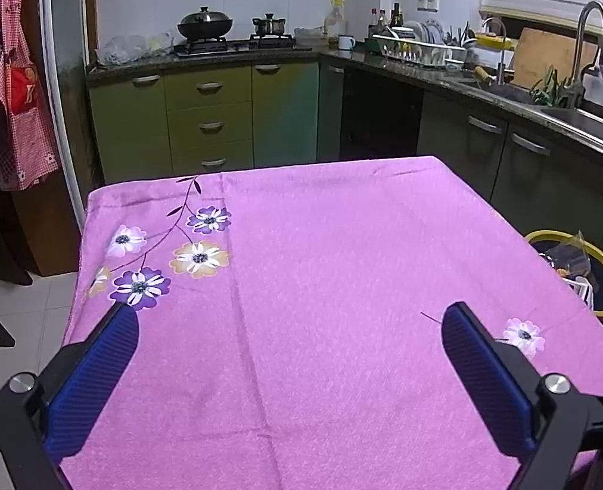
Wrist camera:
Q: Next: the worktop located at (323,290) or point (240,40), which is closer to the camera?
A: The worktop located at (323,290).
Q: Could you tell me how far apart the worktop located at (323,290) and point (217,128) really are, in centimeters? A rough figure will do.
A: 168 cm.
Q: If I'm looking through this camera, how far away is point (55,141), in centimeters? A rough figure will do.
A: 109 cm.
Q: In this picture, how far from the camera is point (239,256), in centimeters? A rough figure will do.
A: 45 cm.
Q: Please tell me the depth of point (344,108) as seen from the camera. I need it in centimeters. A rough figure will do.
A: 178 cm.
Q: If I'm looking through this camera, how far away is point (217,128), in centimeters? A rough figure will do.
A: 187 cm.
Q: Is point (70,354) less than 4 cm out from the lens? Write 1 for yes and 0 for no.
A: 0
Q: Along the viewing direction, how far away is point (59,86), in centimeters? A rough figure will do.
A: 107 cm.
